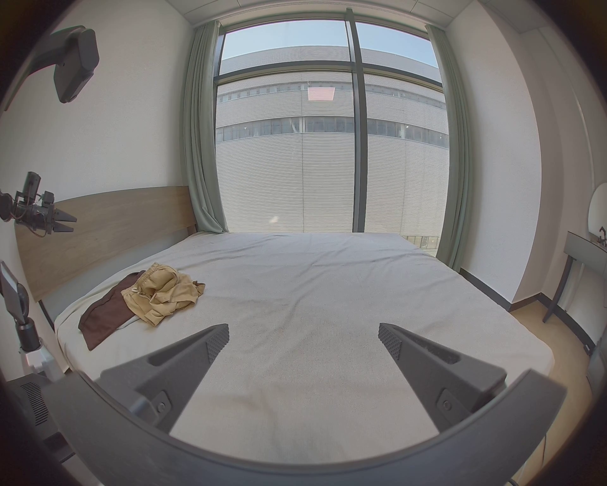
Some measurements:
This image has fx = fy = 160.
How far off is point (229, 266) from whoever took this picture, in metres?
Roughly 0.806 metres
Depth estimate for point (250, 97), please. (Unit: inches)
Roughly 48.2 inches
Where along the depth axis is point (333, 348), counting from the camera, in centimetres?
Roughly 35.7 centimetres
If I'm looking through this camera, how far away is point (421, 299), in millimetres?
Roughly 501 millimetres
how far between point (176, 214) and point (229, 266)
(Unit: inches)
Roughly 36.4 inches
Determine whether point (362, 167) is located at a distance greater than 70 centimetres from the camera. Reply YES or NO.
YES
